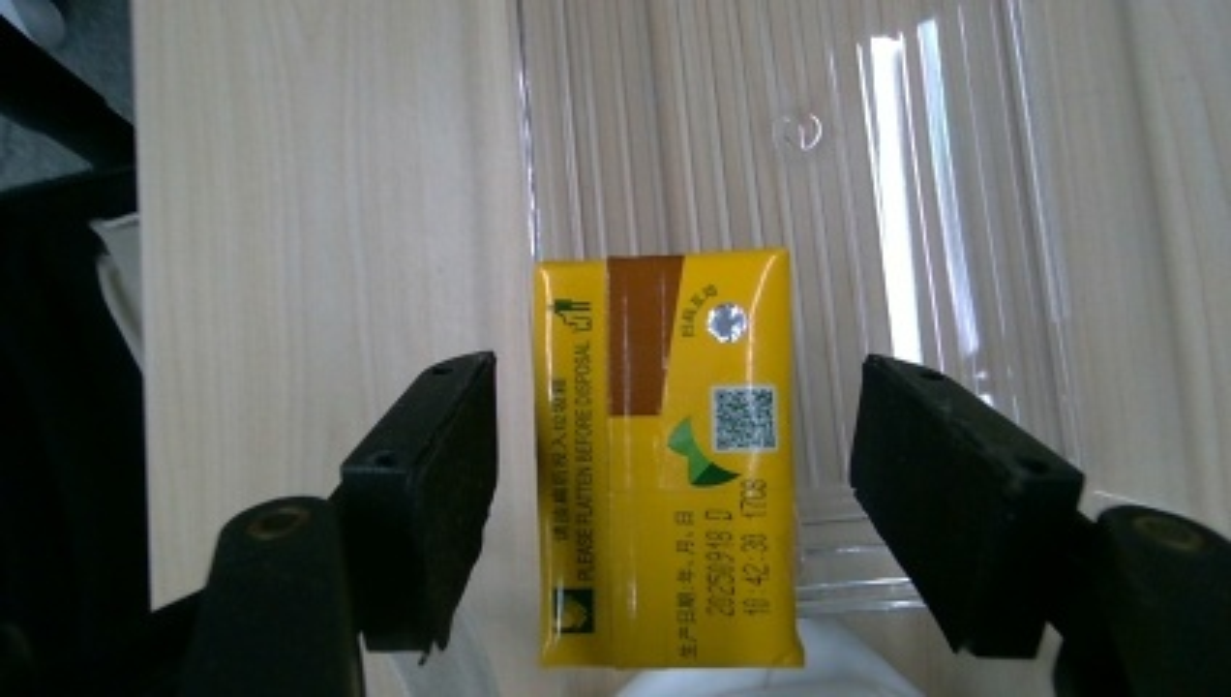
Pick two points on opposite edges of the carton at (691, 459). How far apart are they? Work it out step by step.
Real span ≈ 3.8 cm
Edge pixels: (538, 464), (791, 457)
Apparent span = sqrt((791 - 538)^2 + (464 - 457)^2) = 253 px
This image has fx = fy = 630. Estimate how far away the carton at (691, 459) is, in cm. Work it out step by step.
Distance from the camera = focal length * real span / apparent span = 630 * 3.8 / 253 = 9.5 cm
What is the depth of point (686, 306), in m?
0.097
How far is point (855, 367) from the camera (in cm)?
20.4
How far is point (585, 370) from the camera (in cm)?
9.8
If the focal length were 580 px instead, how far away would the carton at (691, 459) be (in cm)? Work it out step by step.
Distance from the camera = focal length * real span / apparent span = 580 * 3.8 / 253 = 8.7 cm
